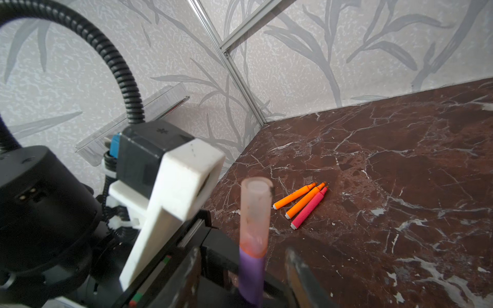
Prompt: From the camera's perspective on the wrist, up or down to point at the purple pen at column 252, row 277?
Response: down

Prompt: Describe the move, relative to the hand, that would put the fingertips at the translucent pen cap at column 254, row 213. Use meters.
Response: right: 0.008, up: 0.027, forward: 0.000

